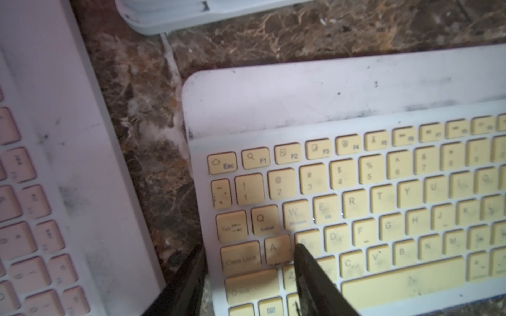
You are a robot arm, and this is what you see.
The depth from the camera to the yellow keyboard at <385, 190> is 9.1cm.
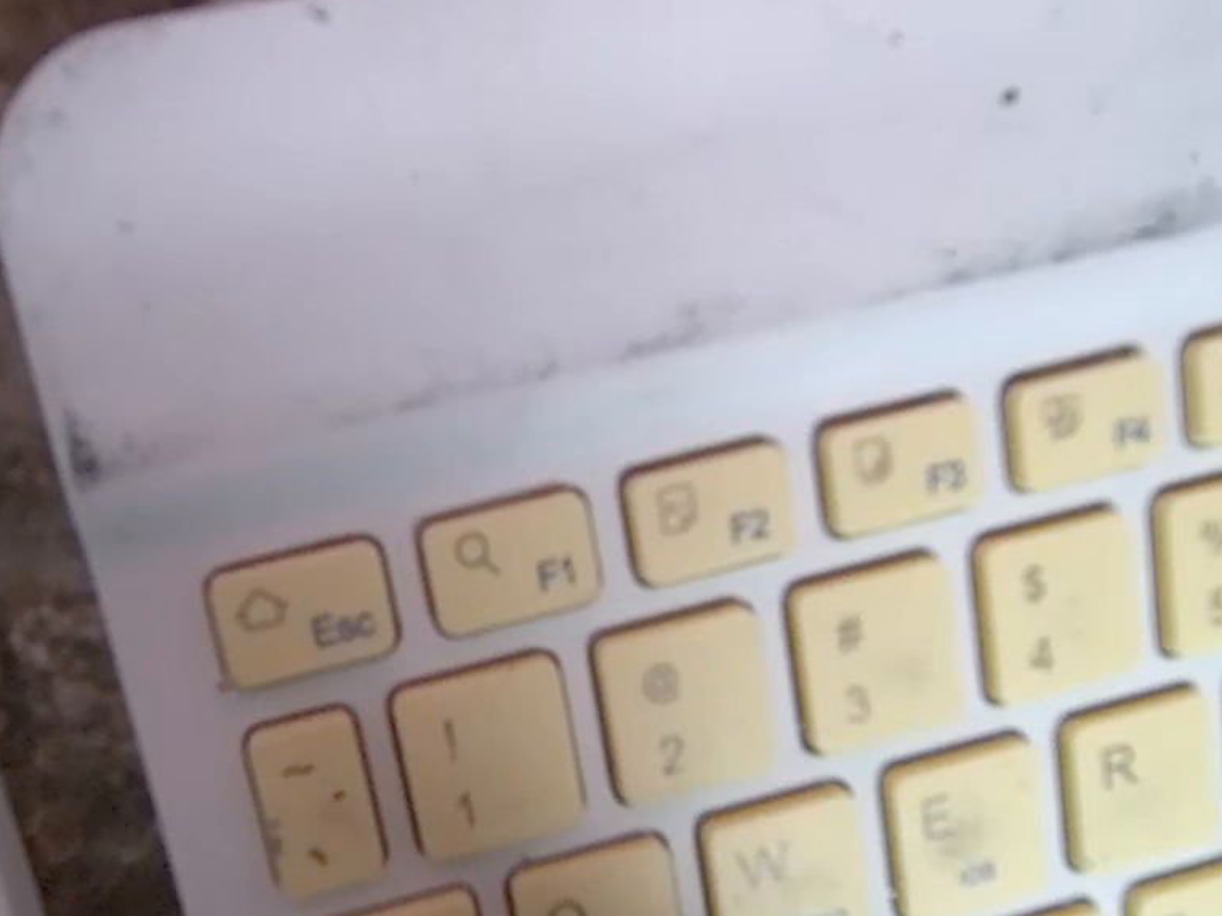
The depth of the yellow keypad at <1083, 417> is 9.4cm.
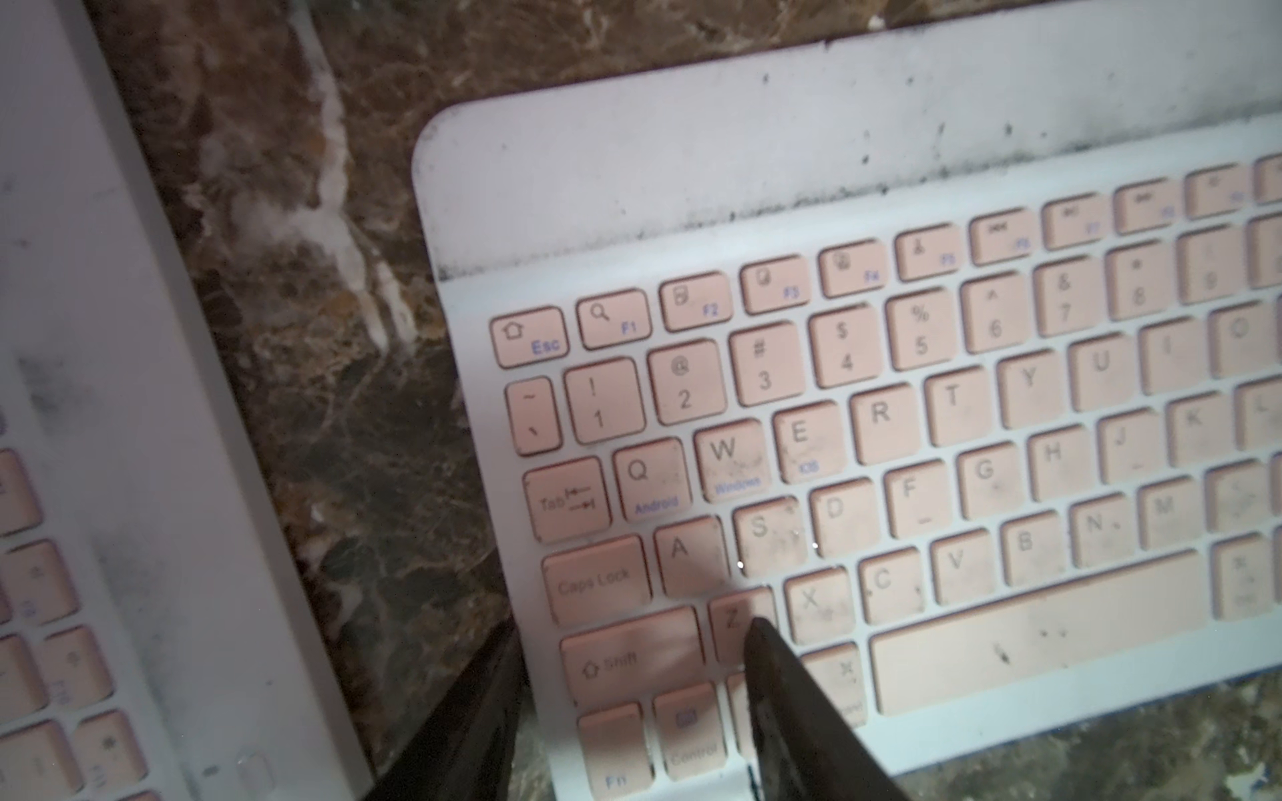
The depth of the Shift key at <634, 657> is 9.2cm.
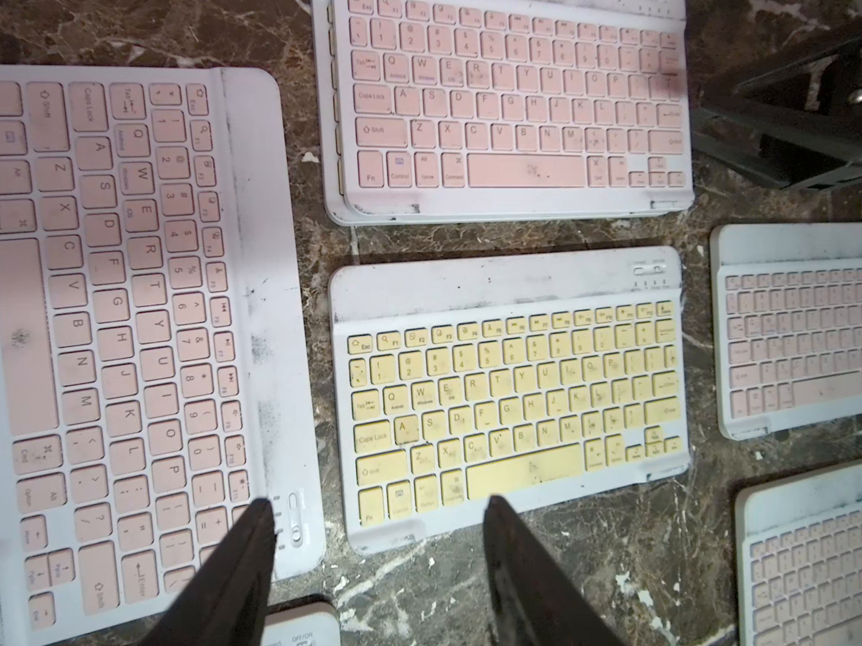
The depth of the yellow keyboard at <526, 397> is 24.8cm.
